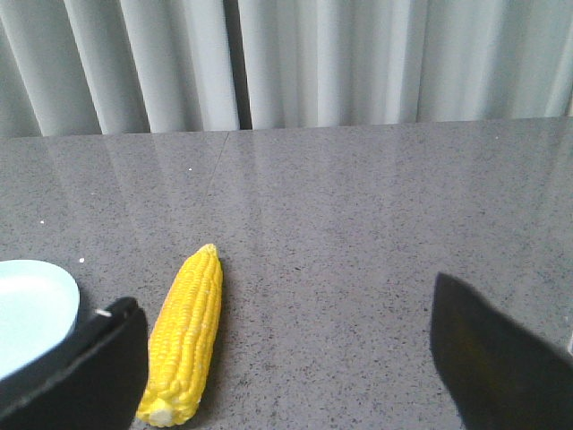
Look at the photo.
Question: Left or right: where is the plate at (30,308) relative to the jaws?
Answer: left

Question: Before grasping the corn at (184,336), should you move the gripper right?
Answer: Nope.

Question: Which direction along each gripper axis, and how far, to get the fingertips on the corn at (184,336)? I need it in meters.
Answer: 0.075 to the left, 0.129 down, 0.165 forward

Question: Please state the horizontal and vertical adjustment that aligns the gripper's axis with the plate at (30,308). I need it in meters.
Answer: 0.238 to the left, 0.163 down

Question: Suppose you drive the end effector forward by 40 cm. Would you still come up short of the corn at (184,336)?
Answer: Nope.

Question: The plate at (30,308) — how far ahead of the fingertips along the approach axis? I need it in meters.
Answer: 0.252

